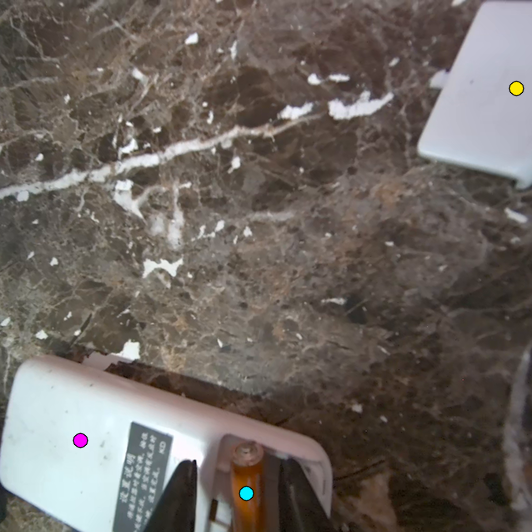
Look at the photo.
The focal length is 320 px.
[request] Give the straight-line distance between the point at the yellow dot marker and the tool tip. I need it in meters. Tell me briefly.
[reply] Approximately 0.14 meters.
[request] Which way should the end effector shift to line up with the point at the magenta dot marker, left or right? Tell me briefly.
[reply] Left for the point at the magenta dot marker.
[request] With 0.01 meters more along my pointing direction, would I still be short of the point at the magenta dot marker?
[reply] yes
